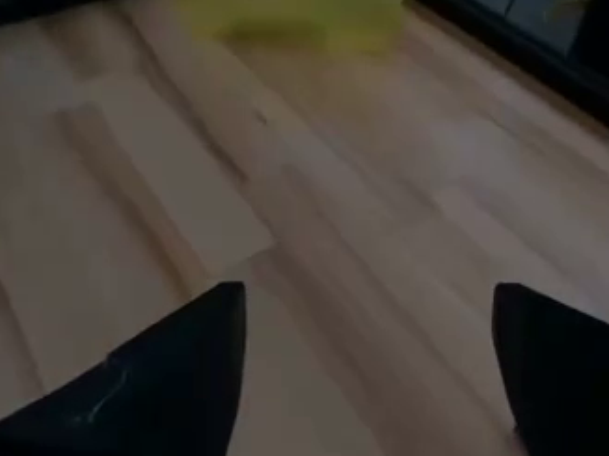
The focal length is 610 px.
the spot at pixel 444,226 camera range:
351 mm
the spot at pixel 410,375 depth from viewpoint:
288 mm
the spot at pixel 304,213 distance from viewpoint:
354 mm
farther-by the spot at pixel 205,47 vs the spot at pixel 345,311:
154 mm
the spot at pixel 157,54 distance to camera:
456 mm
